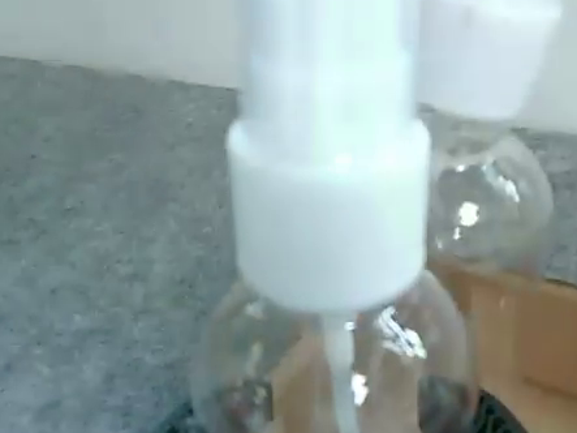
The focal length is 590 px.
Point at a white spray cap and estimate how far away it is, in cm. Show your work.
Position in the image: (491, 9)
Endpoints: (421, 35), (549, 39)
Size in pixels = √((549 - 421)² + (39 - 35)²) = 128 px
Real size ≈ 1.9 cm
Distance = focal length × real size / size in pixels = 590 × 1.9 / 128 = 8.8 cm
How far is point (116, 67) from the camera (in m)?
0.360
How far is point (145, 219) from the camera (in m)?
0.253
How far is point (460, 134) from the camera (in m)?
0.094
